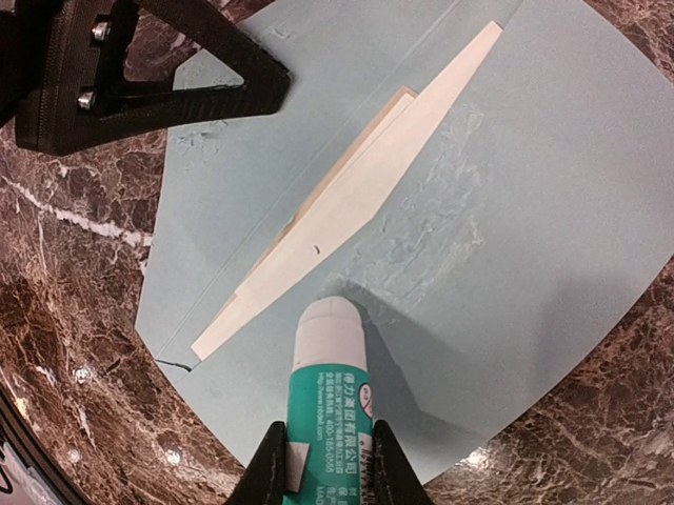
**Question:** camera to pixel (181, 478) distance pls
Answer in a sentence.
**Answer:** It's 14.7cm away.

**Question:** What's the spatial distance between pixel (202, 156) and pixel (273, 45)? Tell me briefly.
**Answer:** About 4.8cm apart.

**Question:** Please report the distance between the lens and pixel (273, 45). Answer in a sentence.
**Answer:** I'd say 11.4cm.

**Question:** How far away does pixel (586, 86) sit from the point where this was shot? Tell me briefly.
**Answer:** About 8.7cm.

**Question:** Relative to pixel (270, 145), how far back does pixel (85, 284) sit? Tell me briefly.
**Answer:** Looks like 4.1cm.

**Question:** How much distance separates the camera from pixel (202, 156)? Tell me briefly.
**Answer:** Looks like 12.6cm.

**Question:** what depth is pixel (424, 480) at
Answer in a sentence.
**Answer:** That's 10.9cm.

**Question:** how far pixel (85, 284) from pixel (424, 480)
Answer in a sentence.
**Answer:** My estimate is 18.2cm.

